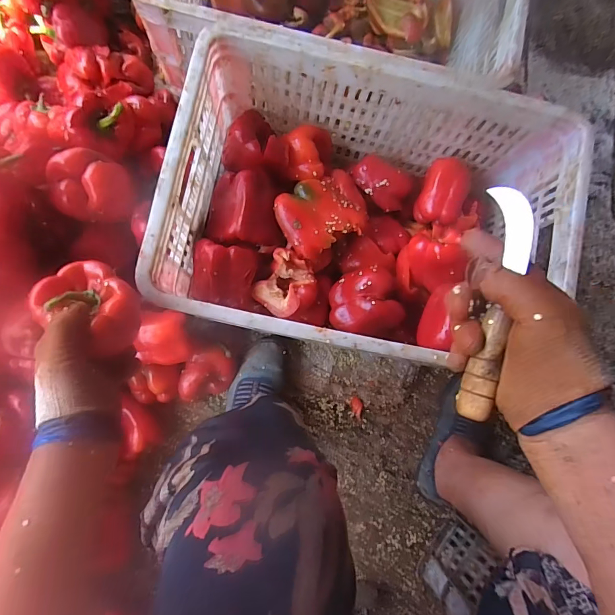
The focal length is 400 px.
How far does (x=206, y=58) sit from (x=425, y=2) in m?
0.495

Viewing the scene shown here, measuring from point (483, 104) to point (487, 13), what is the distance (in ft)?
0.773

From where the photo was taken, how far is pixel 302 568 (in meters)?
0.249

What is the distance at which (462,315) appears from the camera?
0.308m

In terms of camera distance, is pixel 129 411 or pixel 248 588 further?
pixel 129 411

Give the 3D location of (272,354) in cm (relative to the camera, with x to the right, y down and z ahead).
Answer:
(-6.2, 8.2, 70.7)

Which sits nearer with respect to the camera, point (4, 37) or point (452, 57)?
point (4, 37)

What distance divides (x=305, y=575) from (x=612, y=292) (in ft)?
2.725

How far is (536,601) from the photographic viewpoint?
0.329 metres

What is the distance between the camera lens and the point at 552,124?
52.9cm

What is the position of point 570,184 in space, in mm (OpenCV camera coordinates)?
(341, -160, 523)

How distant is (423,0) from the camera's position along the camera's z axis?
28.89 inches

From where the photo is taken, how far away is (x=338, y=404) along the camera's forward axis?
73.4 cm

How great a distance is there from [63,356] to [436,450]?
1.933 feet

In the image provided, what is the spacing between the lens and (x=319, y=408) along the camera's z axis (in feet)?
2.381

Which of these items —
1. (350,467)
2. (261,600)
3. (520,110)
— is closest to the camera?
(261,600)

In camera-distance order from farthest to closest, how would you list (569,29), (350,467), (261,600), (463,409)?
(569,29) → (350,467) → (463,409) → (261,600)

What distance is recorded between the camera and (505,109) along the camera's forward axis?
1.732ft

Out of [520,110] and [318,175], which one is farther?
[318,175]

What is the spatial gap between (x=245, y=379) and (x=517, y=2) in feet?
2.217

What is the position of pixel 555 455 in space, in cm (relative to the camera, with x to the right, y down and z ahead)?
(16.6, 9.9, 27.0)

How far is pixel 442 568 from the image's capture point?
2.178 feet

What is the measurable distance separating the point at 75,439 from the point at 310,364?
0.432 metres
